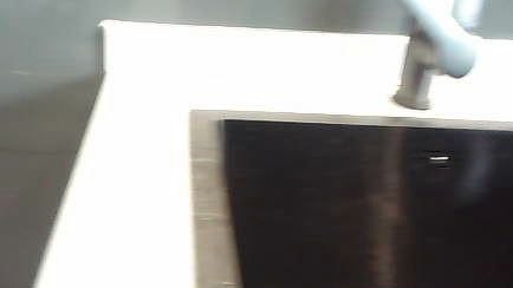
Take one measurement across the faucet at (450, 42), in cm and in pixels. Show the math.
Real size: about 6.6 cm
Edge pixels: (408, 42), (475, 43)
Size in the image = sqrt((475 - 408)^2 + (43 - 42)^2) = 67 px
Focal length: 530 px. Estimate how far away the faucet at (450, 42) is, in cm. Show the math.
Distance = focal length * real size / size in the image = 530 * 6.6 / 67 = 52.2 cm
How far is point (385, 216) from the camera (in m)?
0.546
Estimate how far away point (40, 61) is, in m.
0.630
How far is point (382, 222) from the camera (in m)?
0.548
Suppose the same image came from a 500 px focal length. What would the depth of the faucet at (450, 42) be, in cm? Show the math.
Distance = focal length * real size / size in the image = 500 * 6.6 / 67 = 49.3 cm
